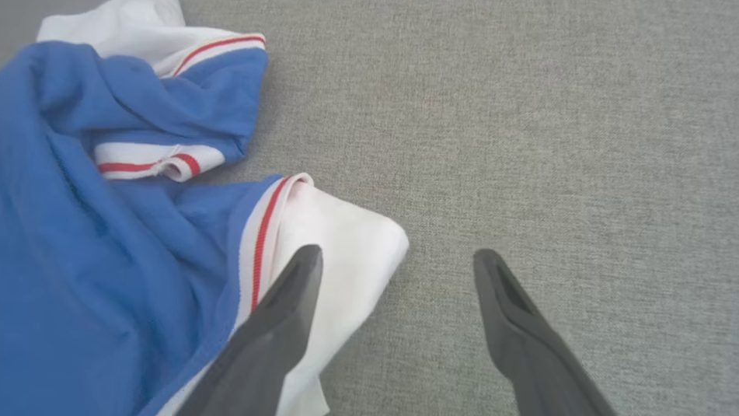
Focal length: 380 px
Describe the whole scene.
A blue and white garment with red-striped trim lies crumpled on a plain grey surface that looks like woven fabric. Two dark gripper fingers reach in from the bottom edge, and the right side of the surface is otherwise empty.
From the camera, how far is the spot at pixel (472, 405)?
Roughly 5.6 inches.
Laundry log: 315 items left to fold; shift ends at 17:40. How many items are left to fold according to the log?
315 items
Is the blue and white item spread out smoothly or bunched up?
It is loosely bunched up, with folds and wrinkles.
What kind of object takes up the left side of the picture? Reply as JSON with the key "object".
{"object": "garment"}
